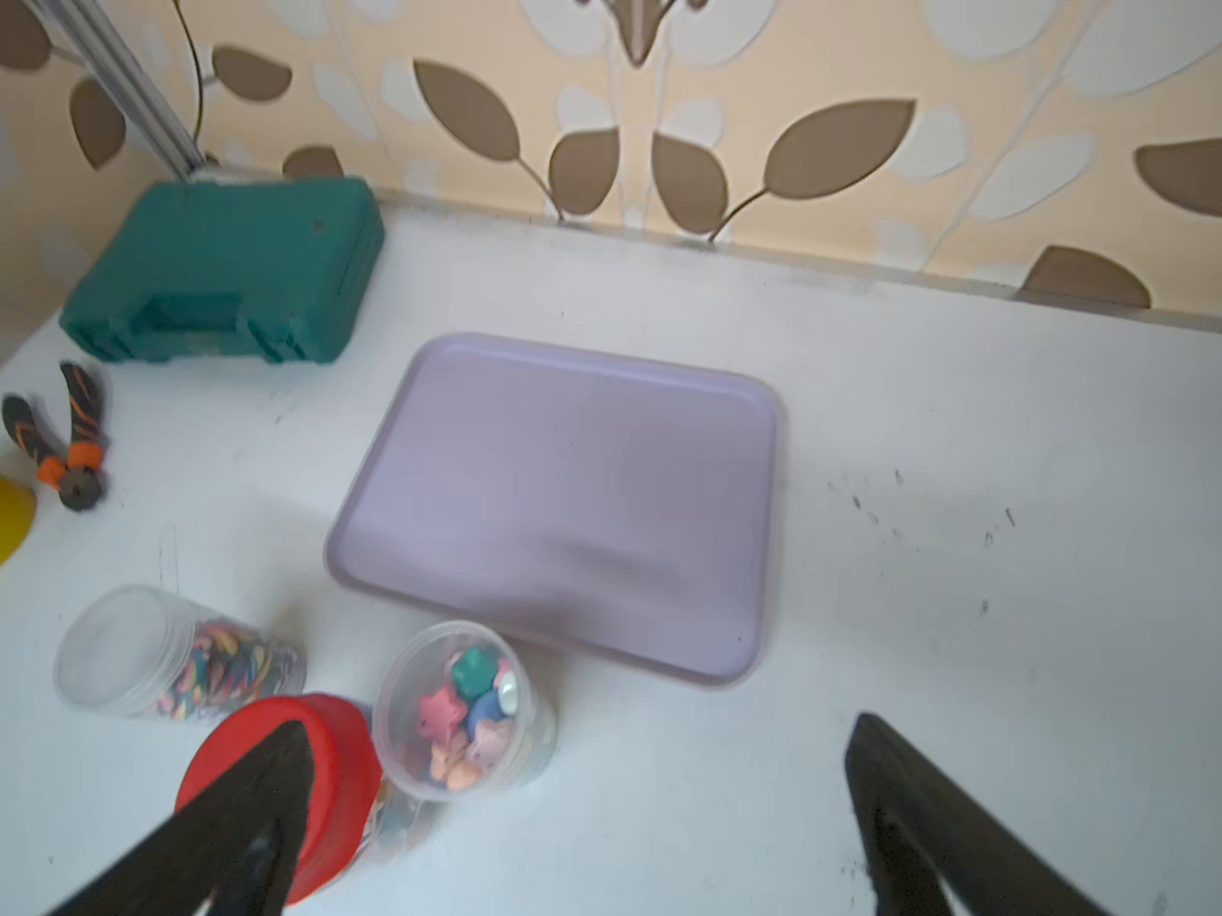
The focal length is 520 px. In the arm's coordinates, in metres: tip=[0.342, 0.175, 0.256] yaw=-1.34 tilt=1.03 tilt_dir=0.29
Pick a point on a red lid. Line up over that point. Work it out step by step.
Red lid: pixel (341, 749)
Where the gripper would land: (610, 793)
Error right in the picture ≈ -0.107 m
Error up in the picture ≈ 0.011 m
Picture right, in the arm's axes = (cos(yaw), sin(yaw)) = (cos(-1.34), sin(-1.34)) = (0.229, -0.973)
Picture up, in the arm's axes = (-sin(yaw), cos(yaw)) = (0.973, 0.229)
Move = error right * picture right + error up * picture up = -0.107 * (0.229, -0.973) + 0.011 * (0.973, 0.229) = (-0.014, 0.107) m
Target = tip + move = (0.342, 0.175) + (-0.014, 0.107) = (0.328, 0.282) m
Length of the move = sqrt((-0.014)^2 + 0.107^2) = 0.108 m
Already lined up (within 0.02 m)? 0.108 >= 0.02, so no
